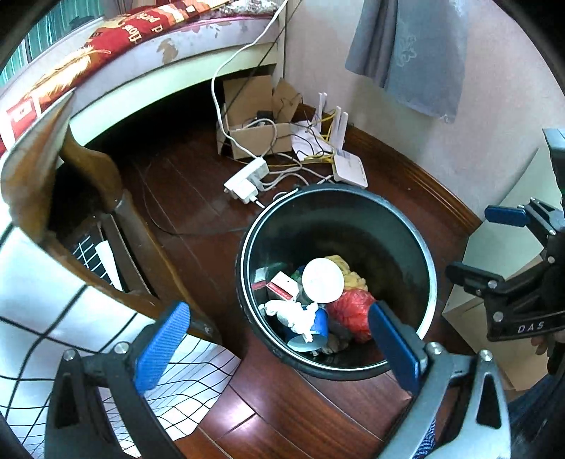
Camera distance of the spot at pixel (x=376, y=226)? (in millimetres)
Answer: 298 mm.
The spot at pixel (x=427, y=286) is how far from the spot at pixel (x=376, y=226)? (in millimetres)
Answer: 121 mm.
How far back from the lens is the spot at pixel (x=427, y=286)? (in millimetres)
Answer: 211 mm.
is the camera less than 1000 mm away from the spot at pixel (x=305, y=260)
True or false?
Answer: True.
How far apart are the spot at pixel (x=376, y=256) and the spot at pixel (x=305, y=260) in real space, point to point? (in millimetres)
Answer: 138 mm.
